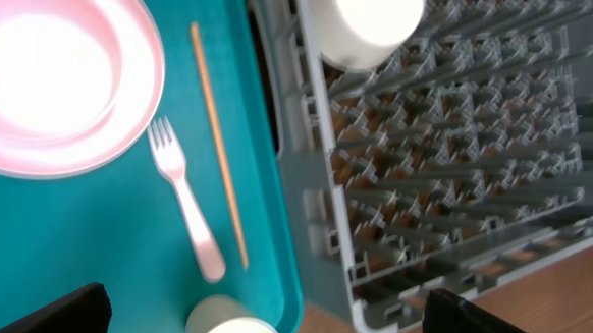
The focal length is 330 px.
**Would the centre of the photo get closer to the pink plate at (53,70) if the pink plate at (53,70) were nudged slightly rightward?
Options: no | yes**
yes

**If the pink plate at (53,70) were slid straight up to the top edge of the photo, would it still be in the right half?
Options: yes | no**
no

